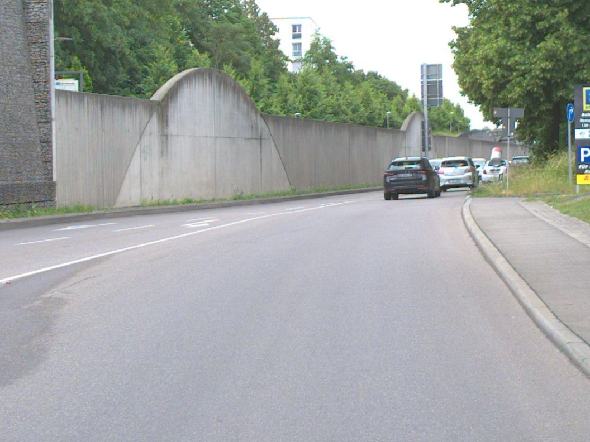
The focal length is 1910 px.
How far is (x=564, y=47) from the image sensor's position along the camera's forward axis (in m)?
67.2

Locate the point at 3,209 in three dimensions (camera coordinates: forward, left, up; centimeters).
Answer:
(4424, 675, 26)

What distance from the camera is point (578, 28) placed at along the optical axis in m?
68.0

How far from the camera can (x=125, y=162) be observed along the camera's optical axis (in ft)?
178

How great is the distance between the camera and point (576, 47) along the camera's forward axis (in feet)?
220

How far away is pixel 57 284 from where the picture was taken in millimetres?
21561

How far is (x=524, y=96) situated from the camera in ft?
224

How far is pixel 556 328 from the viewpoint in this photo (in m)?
16.0

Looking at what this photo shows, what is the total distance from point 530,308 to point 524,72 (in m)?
50.9

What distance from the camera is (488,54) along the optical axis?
70.1 meters

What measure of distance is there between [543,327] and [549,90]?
2059 inches

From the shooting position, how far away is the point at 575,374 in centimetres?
1291

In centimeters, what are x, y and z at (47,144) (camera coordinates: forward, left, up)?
(4852, 629, 193)

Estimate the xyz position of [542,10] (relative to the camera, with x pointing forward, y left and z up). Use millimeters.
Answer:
(68831, -8863, 7508)

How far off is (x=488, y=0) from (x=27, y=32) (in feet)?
90.5

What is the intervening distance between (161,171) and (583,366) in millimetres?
45406

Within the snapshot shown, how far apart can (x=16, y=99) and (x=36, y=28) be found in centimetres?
294
